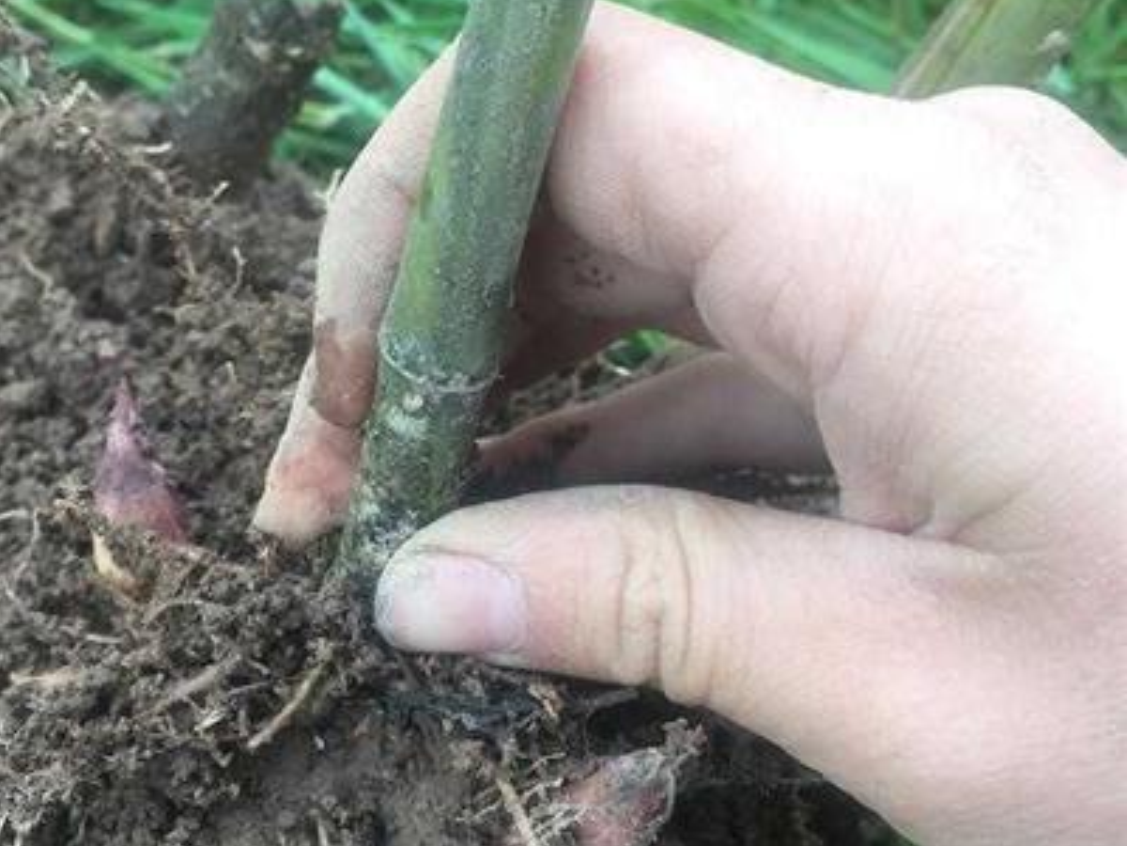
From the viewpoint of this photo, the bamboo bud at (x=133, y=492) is 0.303 meters away.
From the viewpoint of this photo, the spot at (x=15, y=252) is 0.346 meters away.
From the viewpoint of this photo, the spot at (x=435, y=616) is 0.275 meters away.
